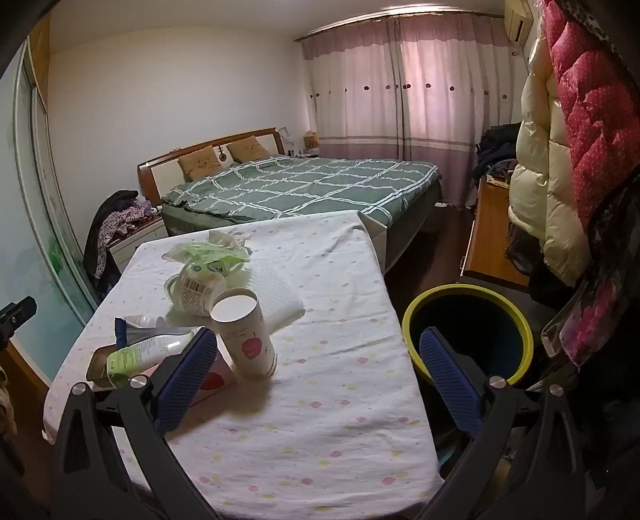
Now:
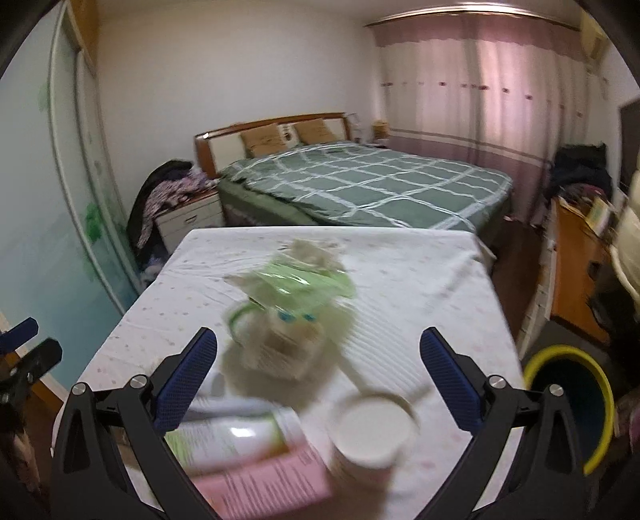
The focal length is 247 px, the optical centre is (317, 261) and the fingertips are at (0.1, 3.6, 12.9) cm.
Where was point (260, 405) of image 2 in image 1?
[186, 328]
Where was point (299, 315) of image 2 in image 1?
[204, 265]
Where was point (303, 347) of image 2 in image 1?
[208, 285]
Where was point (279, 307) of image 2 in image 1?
[192, 263]
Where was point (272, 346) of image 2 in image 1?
[189, 287]
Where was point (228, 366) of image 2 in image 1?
[170, 319]
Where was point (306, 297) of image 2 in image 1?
[208, 255]
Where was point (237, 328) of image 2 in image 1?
[172, 288]
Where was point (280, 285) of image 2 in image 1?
[192, 252]
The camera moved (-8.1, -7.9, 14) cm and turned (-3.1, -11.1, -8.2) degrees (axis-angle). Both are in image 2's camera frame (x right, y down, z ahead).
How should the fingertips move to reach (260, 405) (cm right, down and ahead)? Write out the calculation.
Same point in image 1: (186, 328)
Lens distortion: too large to triangulate
Depth by eye ≈ 19.7 cm
Right of the camera ≈ -5.3 cm
Down from the camera ≈ 13.3 cm
From the fingertips = (right, down, depth) − fingertips = (-5.3, 13.3, 19.7) − (0.1, 3.6, 12.9) = (-5.4, 9.7, 6.8) cm
Between the fingers? no
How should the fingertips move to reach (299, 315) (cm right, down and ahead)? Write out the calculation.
Same point in image 1: (204, 265)
Lens distortion: small
With the camera's turn undone = (204, 265) rotated by (3.1, 11.1, 8.2) degrees = (259, 240)
Disparity in y = 240 − 315 = -75 px
Pixels from centre = 240 − 261 = -21 px
Depth = (focal length × move down − pixels from centre × move ahead) / disparity = (247 × (-7.9) − (-21) × 14) / (-75) = (-1951.3 − (-294)) / (-75) = -1657.3 / (-75) = 22.1 cm
Right of the camera = (x − centre x) × depth / focal length = (299 − 317) × 22.1 / 247 = -1.6 cm
Down from the camera = (y − centre y) × depth / focal length = (315 − 261) × 22.1 / 247 = 4.8 cm
From the fingertips = (right, down, depth) − fingertips = (-1.6, 4.8, 22.1) − (0.1, 3.6, 12.9) = (-1.7, 1.2, 9.2) cm
Between the fingers? no
